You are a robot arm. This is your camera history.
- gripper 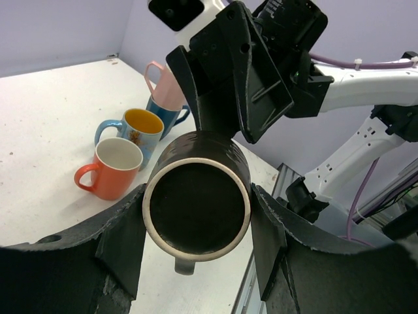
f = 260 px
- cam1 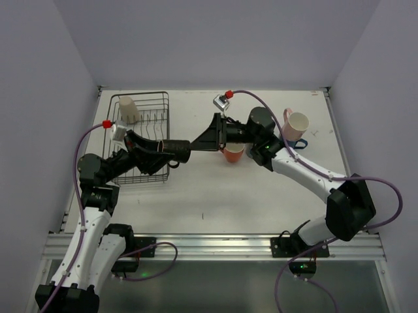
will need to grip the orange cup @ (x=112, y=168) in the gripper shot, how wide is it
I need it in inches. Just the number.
3.2
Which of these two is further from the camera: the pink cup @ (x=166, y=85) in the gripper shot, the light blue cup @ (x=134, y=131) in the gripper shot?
pink cup
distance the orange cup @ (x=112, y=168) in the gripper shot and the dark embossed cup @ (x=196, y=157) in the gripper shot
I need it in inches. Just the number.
13.5
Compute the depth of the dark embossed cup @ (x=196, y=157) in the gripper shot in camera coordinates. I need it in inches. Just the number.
4.4
